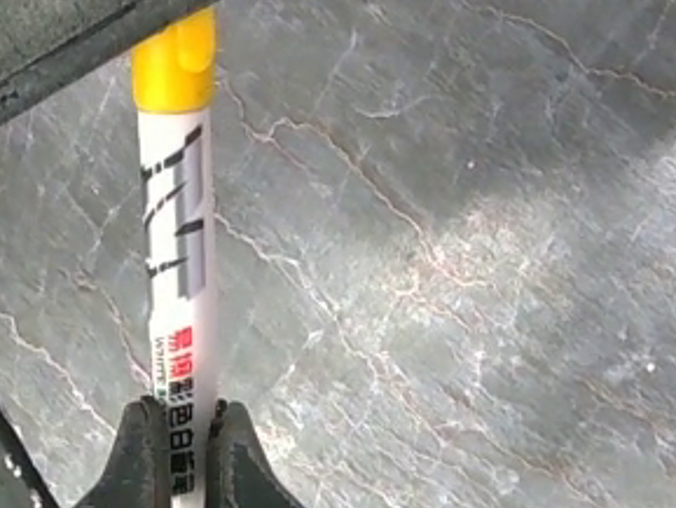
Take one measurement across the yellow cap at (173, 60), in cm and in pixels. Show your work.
Physical span ≈ 1.1 cm
Edge pixels: (132, 60), (214, 60)
Span in the image = 214 - 132 = 82 px
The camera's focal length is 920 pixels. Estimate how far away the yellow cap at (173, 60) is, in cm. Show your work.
Depth = focal length × physical span / span in the image = 920 × 1.1 / 82 = 12.3 cm
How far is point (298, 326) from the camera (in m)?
0.240
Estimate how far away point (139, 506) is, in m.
0.098
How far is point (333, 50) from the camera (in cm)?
22.3
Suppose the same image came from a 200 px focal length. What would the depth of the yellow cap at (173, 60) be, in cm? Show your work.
Depth = focal length × physical span / span in the image = 200 × 1.1 / 82 = 2.7 cm
